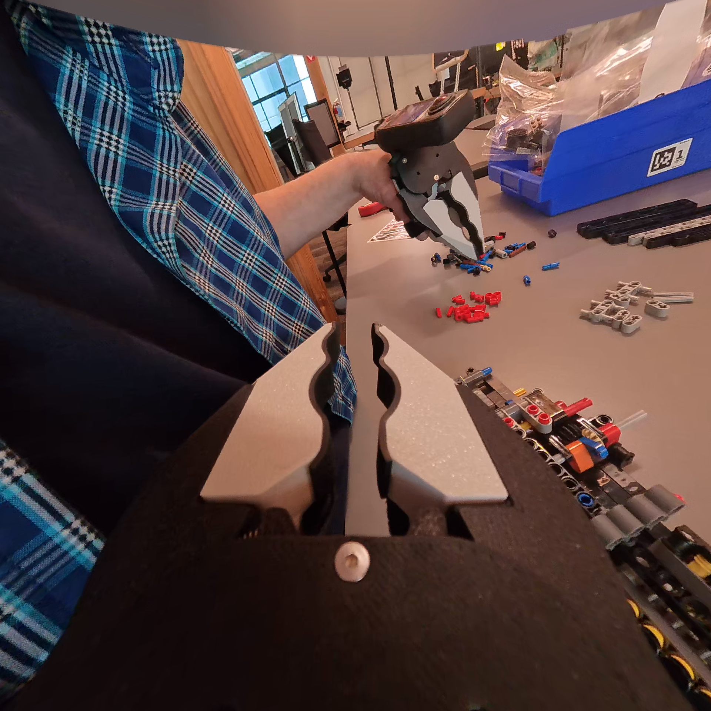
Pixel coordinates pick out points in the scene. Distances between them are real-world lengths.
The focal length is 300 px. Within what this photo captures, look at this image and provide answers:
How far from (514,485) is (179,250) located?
220mm

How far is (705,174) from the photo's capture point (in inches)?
14.78

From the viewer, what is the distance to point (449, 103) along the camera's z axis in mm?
265

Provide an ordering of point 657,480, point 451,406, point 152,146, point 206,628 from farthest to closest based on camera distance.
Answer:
point 152,146 > point 657,480 > point 451,406 > point 206,628

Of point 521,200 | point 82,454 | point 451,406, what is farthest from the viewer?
point 521,200

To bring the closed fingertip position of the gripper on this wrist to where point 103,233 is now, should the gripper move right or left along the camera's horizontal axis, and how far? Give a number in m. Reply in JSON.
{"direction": "left", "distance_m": 0.137}

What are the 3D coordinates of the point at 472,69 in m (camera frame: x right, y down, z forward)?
(1.049, -2.559, 2.669)

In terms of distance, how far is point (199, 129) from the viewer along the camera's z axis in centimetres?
23.2

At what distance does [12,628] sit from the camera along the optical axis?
0.327 ft

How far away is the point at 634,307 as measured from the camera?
24.9 centimetres

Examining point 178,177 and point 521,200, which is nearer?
point 178,177

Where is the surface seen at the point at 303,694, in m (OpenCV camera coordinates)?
(-0.006, 0.042, 0.037)

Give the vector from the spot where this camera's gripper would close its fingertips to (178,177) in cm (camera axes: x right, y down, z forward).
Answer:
(-11.7, -10.2, 4.4)

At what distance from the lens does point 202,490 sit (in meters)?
0.06

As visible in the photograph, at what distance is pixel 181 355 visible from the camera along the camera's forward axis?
19.0 centimetres

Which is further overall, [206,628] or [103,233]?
[103,233]

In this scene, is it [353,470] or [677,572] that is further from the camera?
[353,470]

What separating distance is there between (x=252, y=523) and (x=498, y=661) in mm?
46

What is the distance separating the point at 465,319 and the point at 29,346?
30.9 cm

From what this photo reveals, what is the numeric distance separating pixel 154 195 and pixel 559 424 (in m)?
0.27

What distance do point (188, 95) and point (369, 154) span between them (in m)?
0.39

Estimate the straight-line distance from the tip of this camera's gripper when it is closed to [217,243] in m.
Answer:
0.14

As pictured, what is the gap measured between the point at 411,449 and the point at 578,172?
0.48m

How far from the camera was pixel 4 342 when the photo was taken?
11.9cm

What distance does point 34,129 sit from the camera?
0.15 meters

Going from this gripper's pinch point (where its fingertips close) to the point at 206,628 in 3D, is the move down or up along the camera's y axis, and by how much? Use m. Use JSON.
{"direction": "down", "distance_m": 0.053}

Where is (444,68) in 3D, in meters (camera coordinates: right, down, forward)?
(0.819, -2.651, 2.753)
